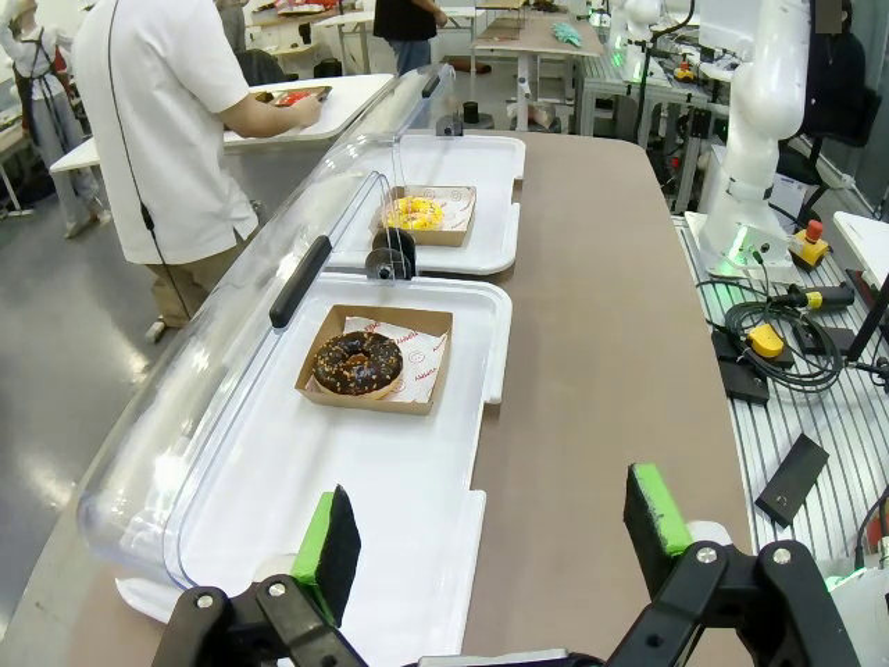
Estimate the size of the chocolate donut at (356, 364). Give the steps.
Real size ≈ 9.2 cm
Opposite edges: (315, 359), (402, 368)
Size in pixels = √((402 - 315)² + (368 - 359)²) = 87 px
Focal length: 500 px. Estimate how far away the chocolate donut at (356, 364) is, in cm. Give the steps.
Depth = focal length · real size / size in pixels = 500 · 9.2 / 87 = 52.9 cm
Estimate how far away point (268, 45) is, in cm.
364.7
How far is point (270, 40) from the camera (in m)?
3.63
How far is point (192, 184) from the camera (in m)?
0.92
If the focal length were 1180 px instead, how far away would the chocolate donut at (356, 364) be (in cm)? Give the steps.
Depth = focal length · real size / size in pixels = 1180 · 9.2 / 87 = 124.8 cm
